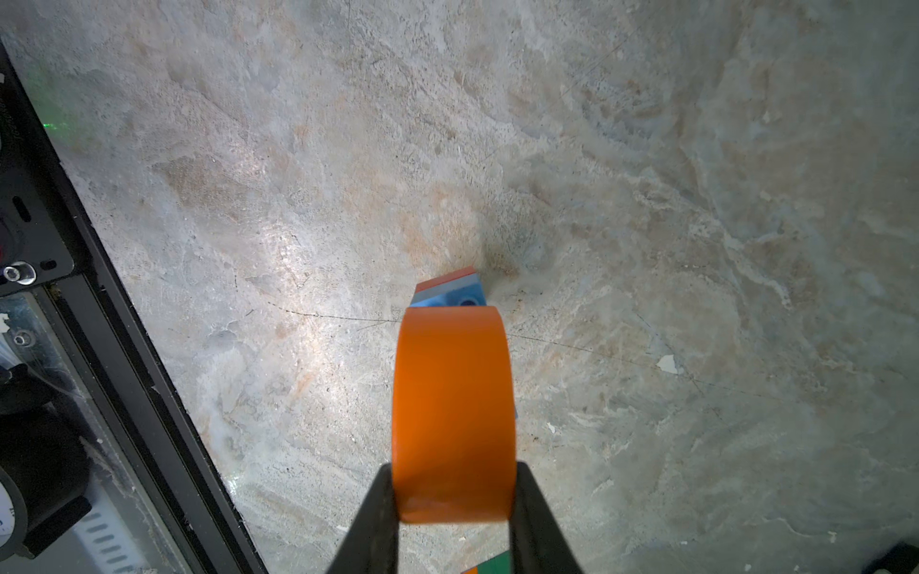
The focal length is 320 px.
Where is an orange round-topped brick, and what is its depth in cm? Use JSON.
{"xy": [454, 441], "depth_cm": 7.8}
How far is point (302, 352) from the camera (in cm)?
25.7
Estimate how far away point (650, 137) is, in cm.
23.9
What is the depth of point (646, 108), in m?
0.235
